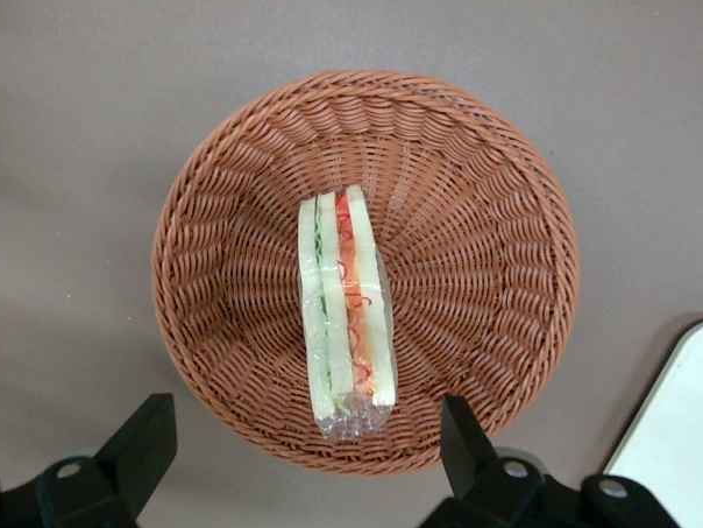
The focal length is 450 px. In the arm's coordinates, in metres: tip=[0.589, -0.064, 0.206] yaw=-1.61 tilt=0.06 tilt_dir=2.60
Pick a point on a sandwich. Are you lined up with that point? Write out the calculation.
Sandwich: pixel (342, 309)
Where the gripper would land: (329, 305)
Error right in the picture: about 0.008 m
Error up in the picture: about -0.003 m
Picture right, in the arm's axes = (cos(yaw), sin(yaw)) = (cos(-1.61), sin(-1.61)) = (-0.039, -0.999)
Picture up, in the arm's axes = (-sin(yaw), cos(yaw)) = (0.999, -0.039)
Move = error right * picture right + error up * picture up = 0.008 * (-0.039, -0.999) + (-0.003) * (0.999, -0.039) = (-0.003, -0.008) m
Goal = tip + move = (0.589, -0.064) + (-0.003, -0.008) = (0.586, -0.072) m
Length of the move = sqrt((-0.003)^2 + (-0.008)^2) = 0.009 m
Lined up (within 0.02 m)? 0.009 < 0.02, so yes
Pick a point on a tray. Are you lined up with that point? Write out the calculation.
Tray: pixel (680, 438)
Where the gripper would land: (329, 305)
Error right in the picture: about 0.298 m
Error up in the picture: about -0.158 m
Picture right, in the arm's axes = (cos(yaw), sin(yaw)) = (cos(-1.61), sin(-1.61)) = (-0.039, -0.999)
Picture up, in the arm's axes = (-sin(yaw), cos(yaw)) = (0.999, -0.039)
Move = error right * picture right + error up * picture up = 0.298 * (-0.039, -0.999) + (-0.158) * (0.999, -0.039) = (-0.169, -0.292) m
Goal = tip + move = (0.589, -0.064) + (-0.169, -0.292) = (0.420, -0.356) m
Length of the move = sqrt((-0.169)^2 + (-0.292)^2) = 0.337 m
Lined up (within 0.02 m)? 0.337 >= 0.02, so no
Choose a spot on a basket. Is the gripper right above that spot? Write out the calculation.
Basket: pixel (481, 204)
Where the gripper would land: (329, 305)
Error right in the picture: about 0.110 m
Error up in the picture: about 0.049 m
Picture right, in the arm's axes = (cos(yaw), sin(yaw)) = (cos(-1.61), sin(-1.61)) = (-0.039, -0.999)
Picture up, in the arm's axes = (-sin(yaw), cos(yaw)) = (0.999, -0.039)
Move = error right * picture right + error up * picture up = 0.110 * (-0.039, -0.999) + 0.049 * (0.999, -0.039) = (0.045, -0.112) m
Goal = tip + move = (0.589, -0.064) + (0.045, -0.112) = (0.634, -0.176) m
Length of the move = sqrt(0.045^2 + (-0.112)^2) = 0.121 m
Lined up (within 0.02 m)? 0.121 >= 0.02, so no
